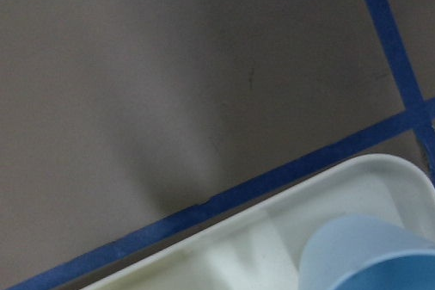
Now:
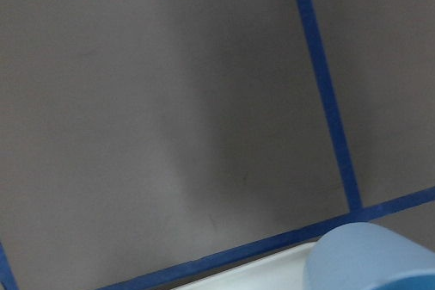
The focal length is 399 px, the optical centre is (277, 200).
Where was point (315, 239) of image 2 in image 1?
[361, 154]
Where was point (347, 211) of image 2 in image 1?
[402, 108]
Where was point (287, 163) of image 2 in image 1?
[308, 50]
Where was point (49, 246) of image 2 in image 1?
[10, 207]
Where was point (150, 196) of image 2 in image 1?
[126, 123]
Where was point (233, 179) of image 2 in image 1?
[235, 83]
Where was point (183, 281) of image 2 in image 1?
[191, 233]
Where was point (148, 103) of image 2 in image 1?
out of view
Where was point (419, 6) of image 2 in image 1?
out of view
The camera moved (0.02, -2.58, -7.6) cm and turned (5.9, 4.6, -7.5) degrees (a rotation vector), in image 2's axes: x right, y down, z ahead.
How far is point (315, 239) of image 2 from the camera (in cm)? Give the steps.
Match in image 1: (361, 154)
Lens distortion: small
Corrected for the turn = (361, 154) rotated by (-5.9, -4.6, 7.5) degrees = (330, 205)
Disparity in y = 205 - 239 = -34 px
Pixels from centre = 205 - 200 = 5 px
Depth = (focal length · move down - pixels from centre · move ahead) / disparity = (399 · (-2.58) - 5 · (-7.6)) / (-34) = (-1029.42 - (-38)) / (-34) = -991.42 / (-34) = 29.2 cm
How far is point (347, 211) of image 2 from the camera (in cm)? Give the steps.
Match in image 1: (402, 108)
Lens distortion: small
Corrected for the turn = (402, 108) rotated by (-5.9, -4.6, 7.5) degrees = (374, 166)
Disparity in y = 166 - 211 = -45 px
Pixels from centre = 166 - 200 = -34 px
Depth = (focal length · move down - pixels from centre · move ahead) / disparity = (399 · (-2.58) - (-34) · (-7.6)) / (-45) = (-1029.42 - 258.4) / (-45) = -1287.82 / (-45) = 28.6 cm
